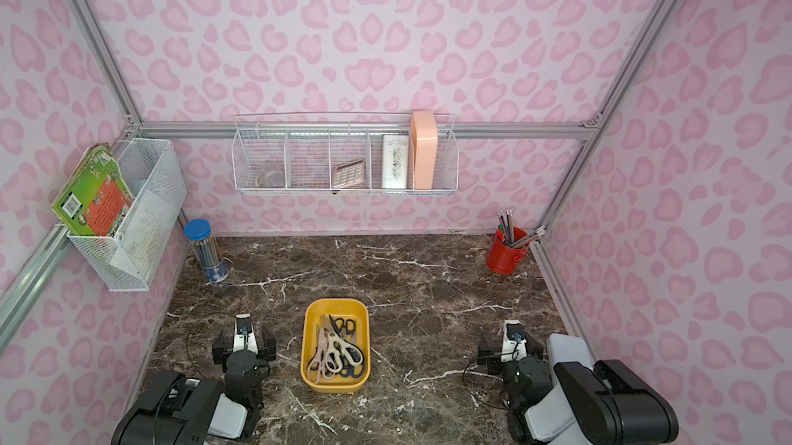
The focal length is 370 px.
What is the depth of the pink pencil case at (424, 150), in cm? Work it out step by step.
Real size ≈ 18.6 cm
Edges: (424, 110), (424, 190)
Apparent size = 190 − 110 = 80 px
Depth = focal length × real size ÷ apparent size = 370 × 18.6 ÷ 80 = 86.0 cm
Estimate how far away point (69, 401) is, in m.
0.753
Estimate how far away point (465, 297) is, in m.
1.076
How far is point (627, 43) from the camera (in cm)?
83.5
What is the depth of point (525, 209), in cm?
121.2
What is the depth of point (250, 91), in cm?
91.8
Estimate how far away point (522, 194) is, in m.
1.165
